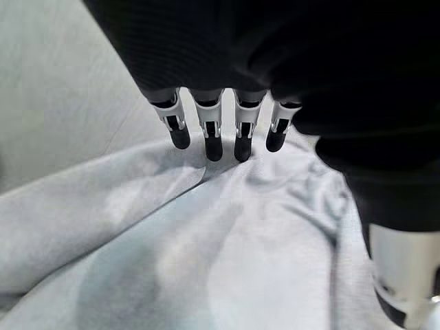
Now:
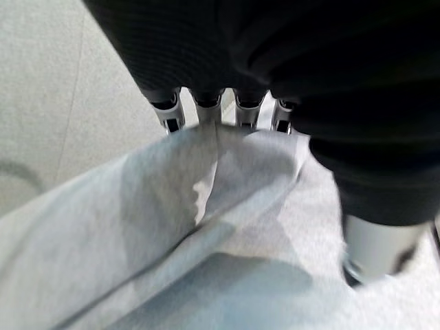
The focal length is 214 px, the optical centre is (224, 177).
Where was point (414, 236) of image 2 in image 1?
moved
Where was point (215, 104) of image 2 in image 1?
on the gripper
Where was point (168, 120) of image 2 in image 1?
on the gripper
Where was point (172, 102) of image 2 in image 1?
on the gripper
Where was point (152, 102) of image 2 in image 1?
on the gripper
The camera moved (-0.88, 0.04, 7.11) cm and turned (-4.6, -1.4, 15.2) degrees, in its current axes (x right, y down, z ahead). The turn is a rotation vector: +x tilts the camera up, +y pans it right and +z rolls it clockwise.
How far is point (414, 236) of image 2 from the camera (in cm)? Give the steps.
Match in image 1: it moved, so can't triangulate
Depth ~ 7.1 cm
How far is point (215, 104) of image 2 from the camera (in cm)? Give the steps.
Match in image 1: it moves with the camera, so can't triangulate
Depth ~ 13.6 cm
